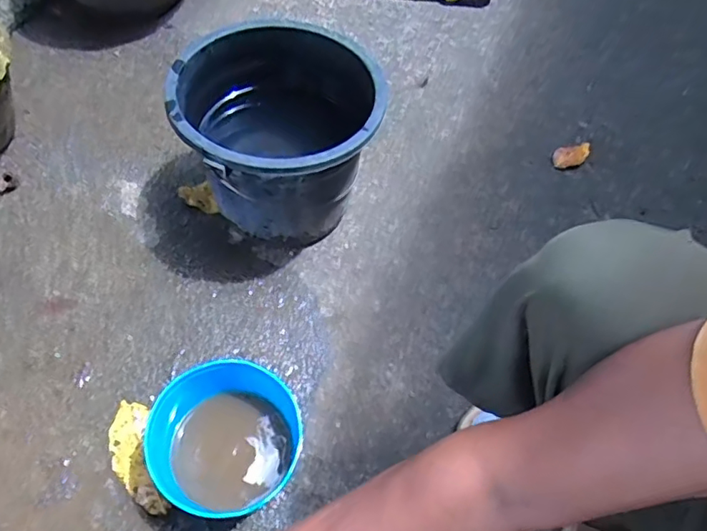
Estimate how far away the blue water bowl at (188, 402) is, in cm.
63.7
